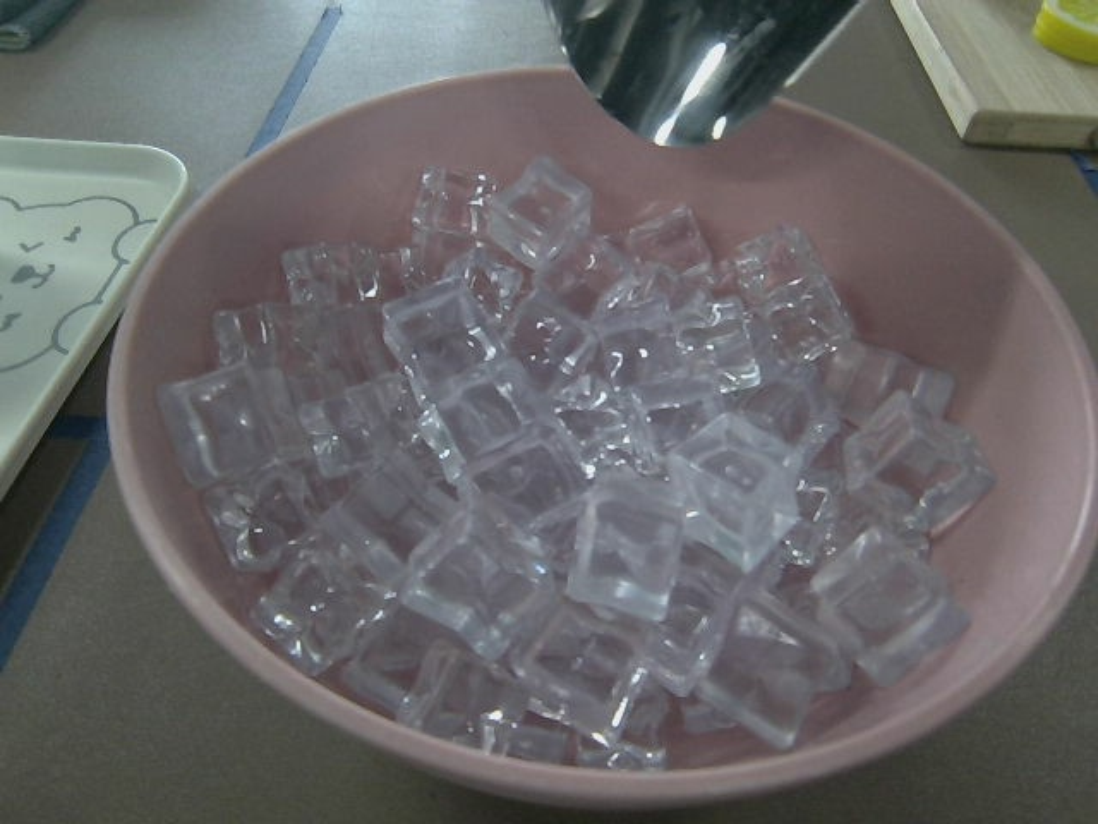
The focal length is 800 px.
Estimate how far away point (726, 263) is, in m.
0.243
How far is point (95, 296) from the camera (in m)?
0.304
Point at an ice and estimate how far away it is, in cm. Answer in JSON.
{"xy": [889, 610], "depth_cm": 16.3}
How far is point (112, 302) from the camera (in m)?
0.291
